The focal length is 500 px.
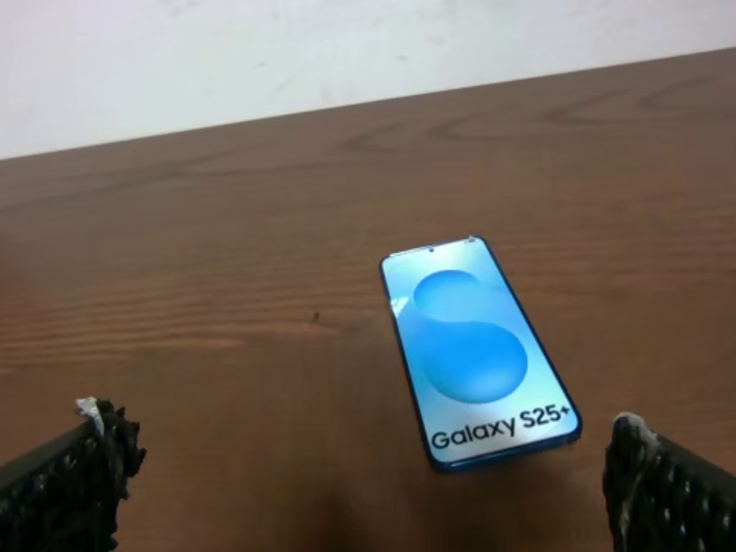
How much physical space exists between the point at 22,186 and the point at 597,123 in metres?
0.607

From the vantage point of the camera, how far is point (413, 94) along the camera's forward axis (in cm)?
56.8

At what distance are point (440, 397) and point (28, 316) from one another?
0.319 metres

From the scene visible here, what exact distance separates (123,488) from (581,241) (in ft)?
1.047

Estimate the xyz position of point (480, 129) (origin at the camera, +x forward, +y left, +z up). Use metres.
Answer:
(0.483, -0.110, 0.142)

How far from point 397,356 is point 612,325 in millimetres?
125

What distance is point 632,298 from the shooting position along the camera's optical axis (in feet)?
0.973

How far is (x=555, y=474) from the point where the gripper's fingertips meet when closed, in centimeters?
16.7

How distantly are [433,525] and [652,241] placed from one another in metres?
0.237

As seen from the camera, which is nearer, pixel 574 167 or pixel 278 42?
pixel 574 167

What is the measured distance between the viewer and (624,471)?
0.302 feet

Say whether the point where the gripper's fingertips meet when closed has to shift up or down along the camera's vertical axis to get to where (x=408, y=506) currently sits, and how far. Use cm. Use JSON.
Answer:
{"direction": "down", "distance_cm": 7.2}

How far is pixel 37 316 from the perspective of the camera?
37.5 centimetres

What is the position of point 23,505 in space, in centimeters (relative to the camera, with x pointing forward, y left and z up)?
(7.0, 4.9, -3.2)

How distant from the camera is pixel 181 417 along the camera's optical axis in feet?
0.932

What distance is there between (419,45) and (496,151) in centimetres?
17.1

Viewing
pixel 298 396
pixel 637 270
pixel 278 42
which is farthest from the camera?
pixel 278 42

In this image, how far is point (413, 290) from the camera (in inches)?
12.61

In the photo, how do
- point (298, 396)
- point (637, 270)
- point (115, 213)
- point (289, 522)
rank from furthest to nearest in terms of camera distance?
point (115, 213) > point (637, 270) > point (298, 396) > point (289, 522)

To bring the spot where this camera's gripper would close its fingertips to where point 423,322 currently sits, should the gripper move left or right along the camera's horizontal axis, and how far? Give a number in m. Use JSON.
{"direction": "right", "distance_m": 0.033}

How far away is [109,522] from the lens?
0.304 feet

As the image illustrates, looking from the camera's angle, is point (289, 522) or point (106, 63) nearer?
point (289, 522)

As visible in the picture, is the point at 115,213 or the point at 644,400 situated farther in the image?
the point at 115,213

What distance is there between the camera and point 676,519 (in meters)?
0.077

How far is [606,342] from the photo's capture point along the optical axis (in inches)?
10.87

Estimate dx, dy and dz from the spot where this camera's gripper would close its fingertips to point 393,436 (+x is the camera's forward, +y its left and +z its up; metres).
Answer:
(0.159, -0.013, -0.048)

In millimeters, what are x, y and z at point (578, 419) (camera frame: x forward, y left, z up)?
(235, -101, -68)
